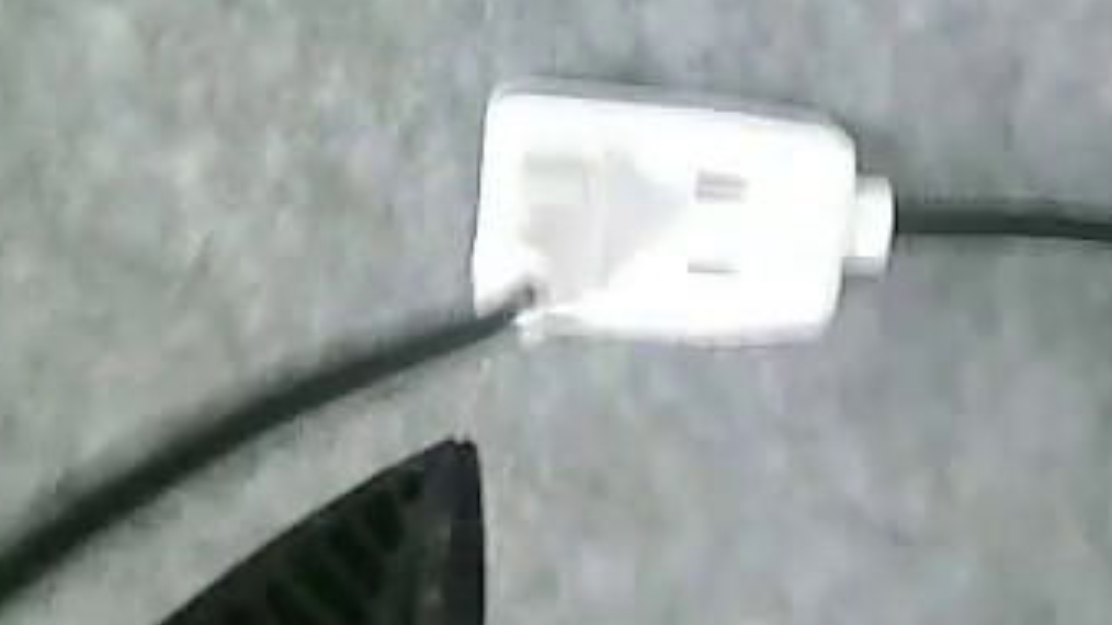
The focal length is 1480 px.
Operator: the white plug at pixel 702,222 how wide
Answer in cm. No need to be exact.
Robot: 3cm
